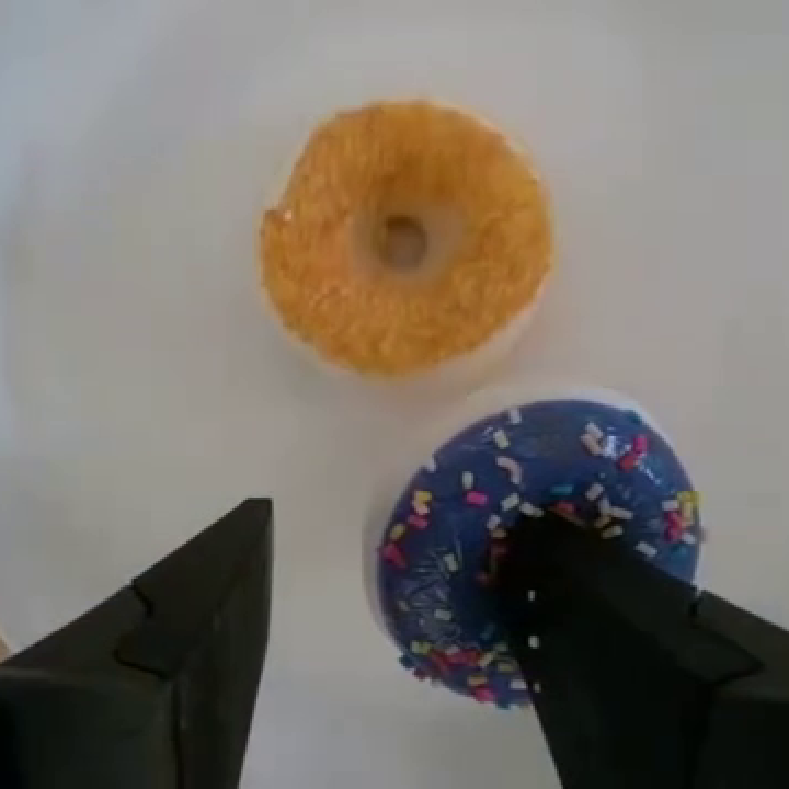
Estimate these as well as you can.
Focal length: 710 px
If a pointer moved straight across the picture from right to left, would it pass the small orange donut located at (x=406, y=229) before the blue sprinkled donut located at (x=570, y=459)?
no
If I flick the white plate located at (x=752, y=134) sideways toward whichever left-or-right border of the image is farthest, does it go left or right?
left
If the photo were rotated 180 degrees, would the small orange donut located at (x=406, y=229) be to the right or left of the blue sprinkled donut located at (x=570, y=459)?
right
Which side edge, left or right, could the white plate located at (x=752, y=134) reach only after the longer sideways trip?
left
